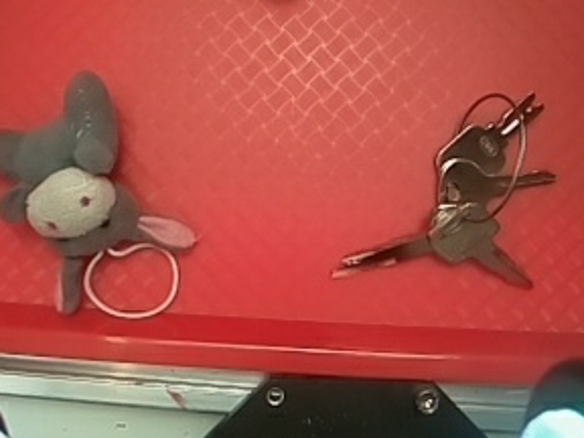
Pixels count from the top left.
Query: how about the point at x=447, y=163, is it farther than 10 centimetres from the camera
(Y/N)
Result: Y
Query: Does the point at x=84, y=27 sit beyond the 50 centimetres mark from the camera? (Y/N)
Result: N
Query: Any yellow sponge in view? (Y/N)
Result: N
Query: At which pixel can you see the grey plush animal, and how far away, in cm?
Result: x=67, y=187, 24 centimetres
